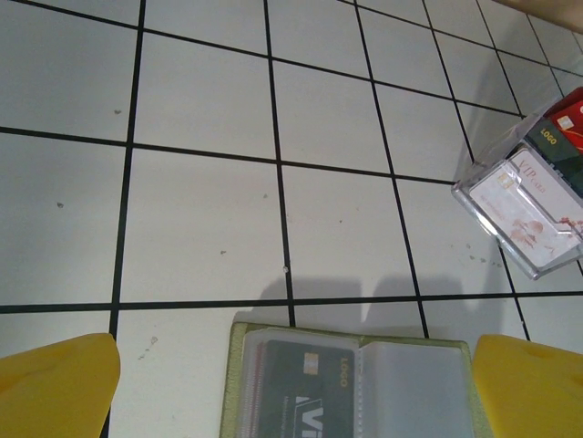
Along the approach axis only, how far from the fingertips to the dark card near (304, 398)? Around 6.3 centimeters
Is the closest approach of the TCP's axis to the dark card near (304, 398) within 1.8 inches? Nope
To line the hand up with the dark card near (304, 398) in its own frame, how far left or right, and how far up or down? 0.6 centimeters right / 10.0 centimeters down
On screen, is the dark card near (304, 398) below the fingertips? Yep
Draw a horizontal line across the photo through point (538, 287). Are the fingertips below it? Yep
